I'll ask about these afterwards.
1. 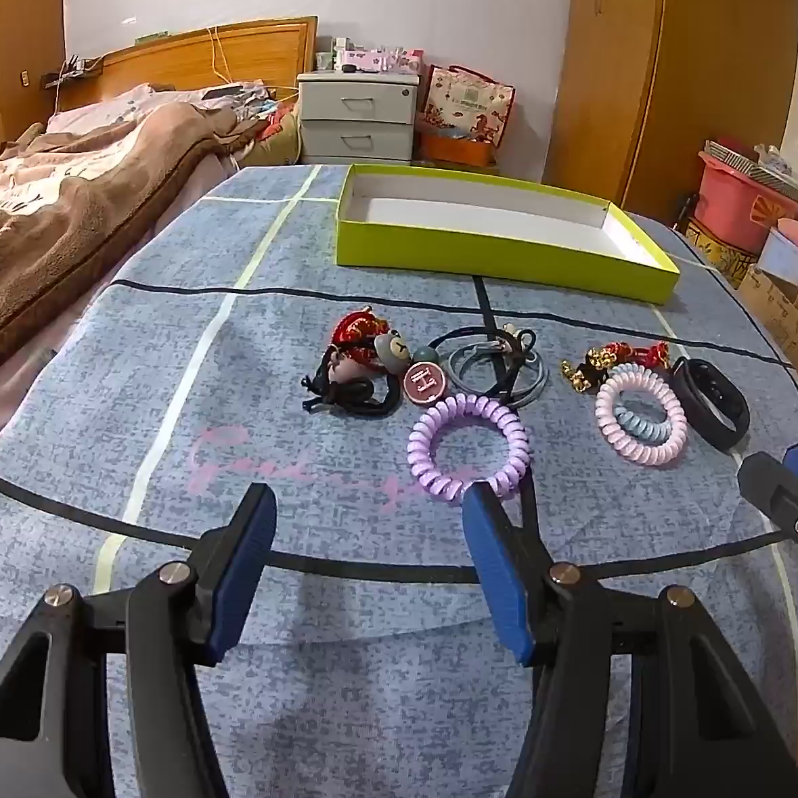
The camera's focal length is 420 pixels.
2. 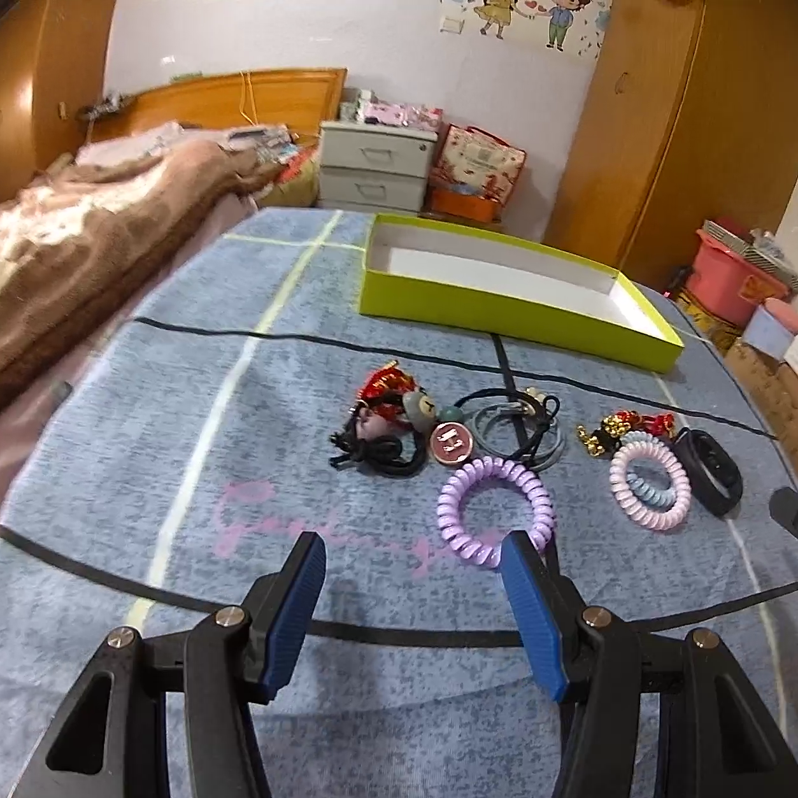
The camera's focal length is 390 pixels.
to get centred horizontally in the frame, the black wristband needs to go left.
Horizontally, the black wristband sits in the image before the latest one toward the right.
